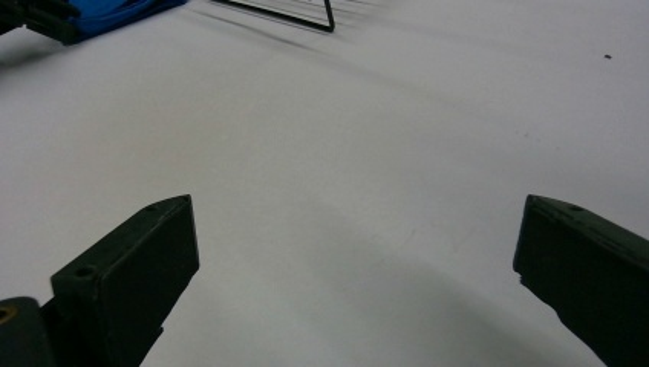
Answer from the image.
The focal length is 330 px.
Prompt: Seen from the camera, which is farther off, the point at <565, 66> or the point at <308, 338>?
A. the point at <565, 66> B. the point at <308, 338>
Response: A.

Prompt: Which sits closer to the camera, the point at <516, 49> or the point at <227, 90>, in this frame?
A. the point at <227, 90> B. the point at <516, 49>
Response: B.

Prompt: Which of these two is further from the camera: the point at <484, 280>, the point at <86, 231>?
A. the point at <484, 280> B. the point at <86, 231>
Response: B.

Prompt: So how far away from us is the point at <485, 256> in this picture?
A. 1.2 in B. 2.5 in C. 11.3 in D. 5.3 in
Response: D.

